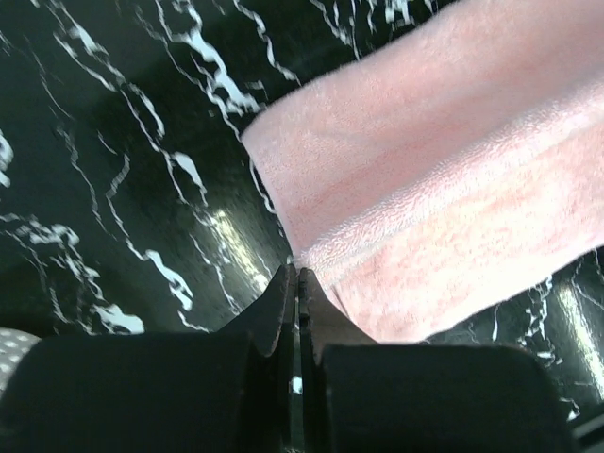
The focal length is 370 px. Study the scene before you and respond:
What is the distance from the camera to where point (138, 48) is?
23.4 centimetres

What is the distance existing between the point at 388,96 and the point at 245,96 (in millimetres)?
96

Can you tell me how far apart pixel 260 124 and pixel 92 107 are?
11.1cm

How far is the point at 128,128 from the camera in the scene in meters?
0.245

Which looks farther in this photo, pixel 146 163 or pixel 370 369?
pixel 146 163

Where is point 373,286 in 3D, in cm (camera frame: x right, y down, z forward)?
(5.3, 4.3, 27.8)

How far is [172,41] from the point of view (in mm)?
235

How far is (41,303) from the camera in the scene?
0.879 feet

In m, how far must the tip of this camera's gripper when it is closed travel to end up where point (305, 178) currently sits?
0.118

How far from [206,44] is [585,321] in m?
0.372

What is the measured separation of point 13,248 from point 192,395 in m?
0.299

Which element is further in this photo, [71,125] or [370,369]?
[71,125]

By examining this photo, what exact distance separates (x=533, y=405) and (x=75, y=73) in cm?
28.8

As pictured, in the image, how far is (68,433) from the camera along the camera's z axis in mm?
29

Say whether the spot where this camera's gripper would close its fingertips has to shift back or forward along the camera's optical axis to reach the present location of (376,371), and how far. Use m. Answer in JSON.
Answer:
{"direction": "back", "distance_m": 0.117}

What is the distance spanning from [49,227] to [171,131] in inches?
4.35

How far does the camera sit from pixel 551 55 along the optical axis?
24.7 centimetres

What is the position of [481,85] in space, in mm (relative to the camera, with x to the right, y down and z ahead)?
(123, -99, 251)

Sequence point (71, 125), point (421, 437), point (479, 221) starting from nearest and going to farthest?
point (421, 437) < point (71, 125) < point (479, 221)

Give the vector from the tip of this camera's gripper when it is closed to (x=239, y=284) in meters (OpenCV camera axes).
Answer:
(-0.046, 0.022, 0.128)

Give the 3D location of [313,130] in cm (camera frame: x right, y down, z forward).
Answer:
(0.7, -6.8, 25.0)

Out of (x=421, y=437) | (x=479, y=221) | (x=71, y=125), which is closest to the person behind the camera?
(x=421, y=437)

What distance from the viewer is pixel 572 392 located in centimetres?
32.9

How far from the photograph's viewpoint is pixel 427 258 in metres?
0.275

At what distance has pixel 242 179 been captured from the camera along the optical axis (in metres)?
0.260

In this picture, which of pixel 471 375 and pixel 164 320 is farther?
pixel 164 320

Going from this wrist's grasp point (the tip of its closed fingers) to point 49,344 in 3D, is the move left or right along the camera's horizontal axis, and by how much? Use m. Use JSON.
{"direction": "left", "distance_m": 0.022}
